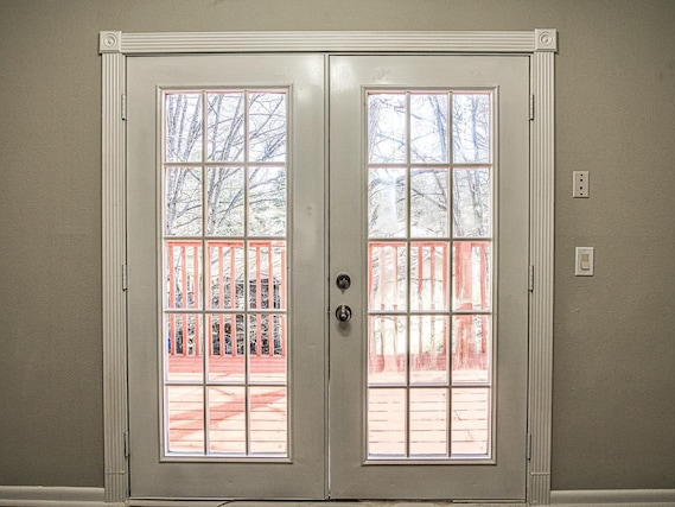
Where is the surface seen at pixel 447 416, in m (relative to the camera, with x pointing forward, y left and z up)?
(2.13, -0.47, -0.70)

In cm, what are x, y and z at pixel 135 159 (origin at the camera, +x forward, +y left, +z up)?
(211, 85, 40)

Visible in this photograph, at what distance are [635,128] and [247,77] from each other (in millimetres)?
1649

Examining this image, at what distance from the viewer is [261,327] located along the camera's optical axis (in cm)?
215

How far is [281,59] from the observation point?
6.89 feet

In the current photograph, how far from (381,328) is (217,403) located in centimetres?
78

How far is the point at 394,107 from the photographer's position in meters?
2.10

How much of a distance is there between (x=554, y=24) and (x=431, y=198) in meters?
0.89

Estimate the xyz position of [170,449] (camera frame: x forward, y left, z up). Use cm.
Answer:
(217, 73, -85)

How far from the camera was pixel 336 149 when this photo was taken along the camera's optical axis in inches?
82.5

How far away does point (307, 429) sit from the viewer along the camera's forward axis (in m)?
2.13

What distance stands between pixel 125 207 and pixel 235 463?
119 cm

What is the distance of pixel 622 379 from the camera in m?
2.11

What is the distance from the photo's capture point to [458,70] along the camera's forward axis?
2091mm

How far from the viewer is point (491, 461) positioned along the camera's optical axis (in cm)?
212

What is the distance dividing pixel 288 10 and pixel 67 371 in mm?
1810

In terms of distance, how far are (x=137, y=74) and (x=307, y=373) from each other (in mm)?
1460

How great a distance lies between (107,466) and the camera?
7.04ft
